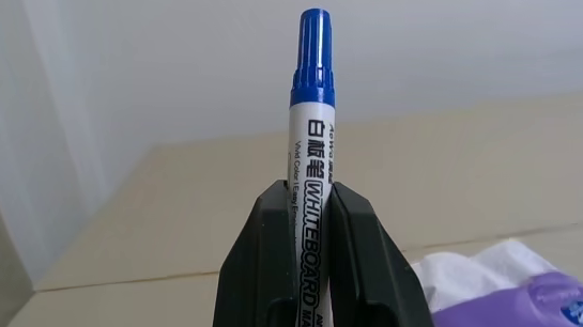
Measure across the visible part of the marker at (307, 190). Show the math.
Actual span ≈ 1.2 cm
Edges: (289, 190), (330, 190)
Apparent span = 330 - 289 = 41 px
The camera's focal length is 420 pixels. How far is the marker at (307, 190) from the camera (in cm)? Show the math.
Distance from the camera = focal length * actual span / apparent span = 420 * 1.2 / 41 = 12.3 cm
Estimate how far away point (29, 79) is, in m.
0.903
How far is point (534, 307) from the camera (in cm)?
25.0
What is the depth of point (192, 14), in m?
0.853
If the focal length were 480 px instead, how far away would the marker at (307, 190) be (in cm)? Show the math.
Distance from the camera = focal length * actual span / apparent span = 480 * 1.2 / 41 = 14.0 cm
